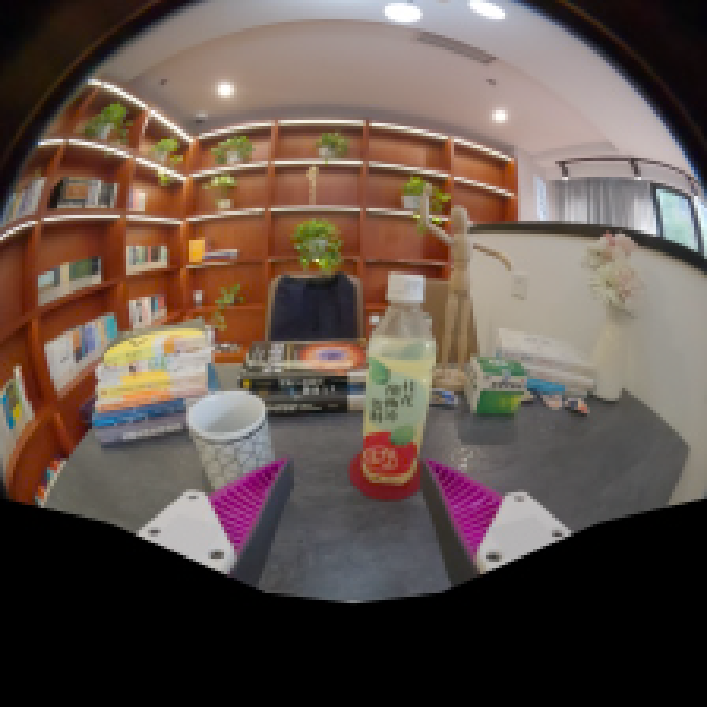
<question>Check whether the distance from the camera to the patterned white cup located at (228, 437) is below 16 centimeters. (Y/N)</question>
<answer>N.</answer>
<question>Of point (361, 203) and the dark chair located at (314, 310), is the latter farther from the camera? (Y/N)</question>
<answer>N.</answer>
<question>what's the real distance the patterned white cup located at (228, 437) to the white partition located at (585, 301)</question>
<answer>91.1 centimeters.</answer>
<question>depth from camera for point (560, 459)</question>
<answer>28.5 centimeters.</answer>
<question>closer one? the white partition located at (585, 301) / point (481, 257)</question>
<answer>The white partition located at (585, 301).</answer>
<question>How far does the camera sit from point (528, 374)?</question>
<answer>47.0 centimeters.</answer>
